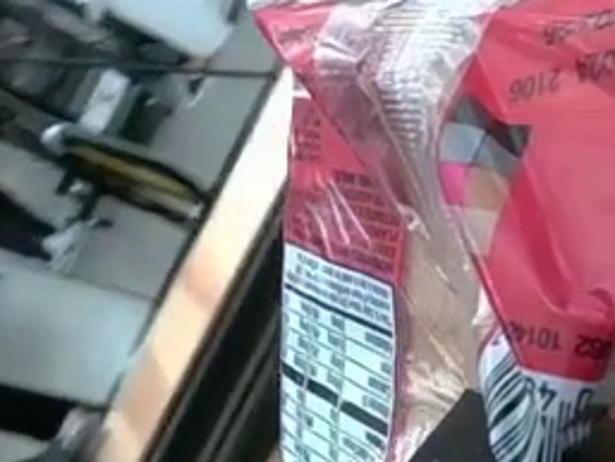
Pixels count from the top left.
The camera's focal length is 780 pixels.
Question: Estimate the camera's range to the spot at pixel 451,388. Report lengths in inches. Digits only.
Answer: 4.6

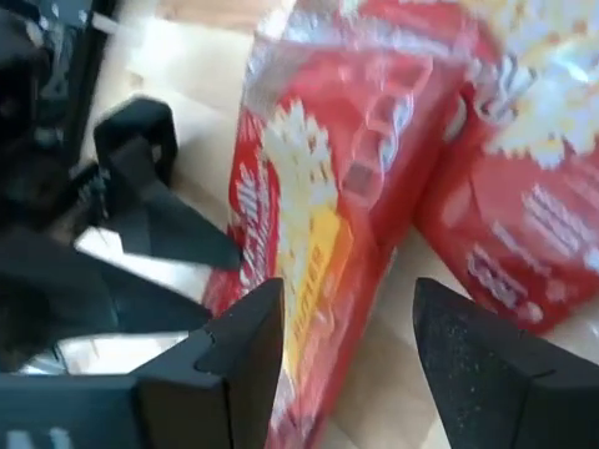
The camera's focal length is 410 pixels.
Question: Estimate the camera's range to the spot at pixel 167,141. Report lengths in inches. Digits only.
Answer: 9.8

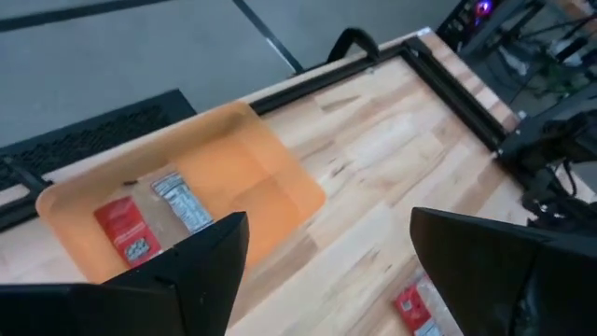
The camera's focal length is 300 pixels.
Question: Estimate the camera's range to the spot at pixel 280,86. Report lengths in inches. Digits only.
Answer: 21.7

